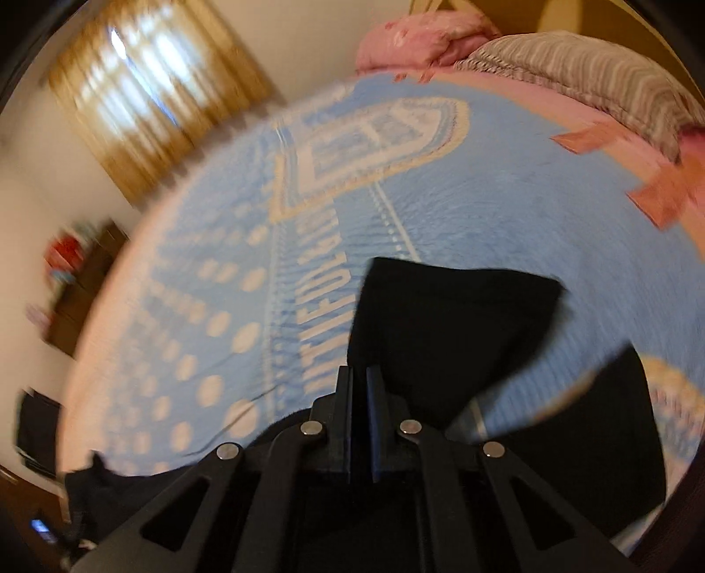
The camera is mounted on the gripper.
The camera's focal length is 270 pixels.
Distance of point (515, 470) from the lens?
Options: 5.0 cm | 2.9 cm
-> 5.0 cm
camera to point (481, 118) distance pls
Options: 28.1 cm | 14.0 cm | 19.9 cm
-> 28.1 cm
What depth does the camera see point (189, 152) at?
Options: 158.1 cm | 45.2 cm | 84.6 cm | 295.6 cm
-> 158.1 cm
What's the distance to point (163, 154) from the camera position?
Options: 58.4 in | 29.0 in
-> 58.4 in
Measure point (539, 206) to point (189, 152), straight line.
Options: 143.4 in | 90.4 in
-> 90.4 in
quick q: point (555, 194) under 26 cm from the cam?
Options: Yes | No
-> Yes
